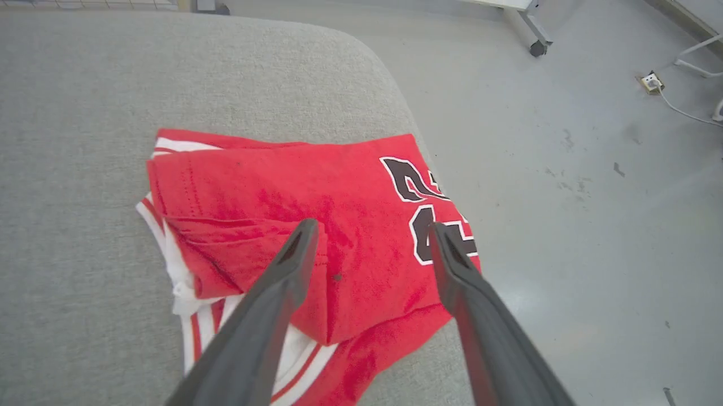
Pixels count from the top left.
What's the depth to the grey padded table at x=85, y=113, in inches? 7.4 in
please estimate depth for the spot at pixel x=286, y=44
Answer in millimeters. 294 mm
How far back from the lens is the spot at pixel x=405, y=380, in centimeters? 18.7 cm
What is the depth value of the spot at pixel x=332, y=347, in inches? 6.6 in
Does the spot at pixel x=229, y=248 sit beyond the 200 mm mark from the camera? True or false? False
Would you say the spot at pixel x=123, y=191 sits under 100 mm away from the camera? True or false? False
